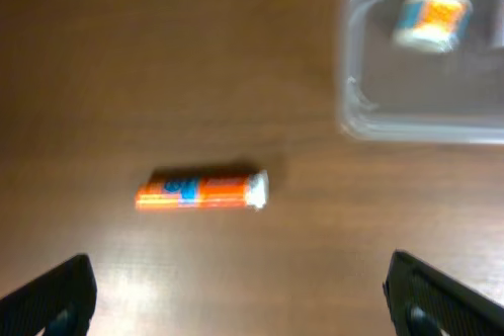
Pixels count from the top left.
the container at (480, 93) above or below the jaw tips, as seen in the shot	above
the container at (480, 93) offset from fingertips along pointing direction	21.8 cm
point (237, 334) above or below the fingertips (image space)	below
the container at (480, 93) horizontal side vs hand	right
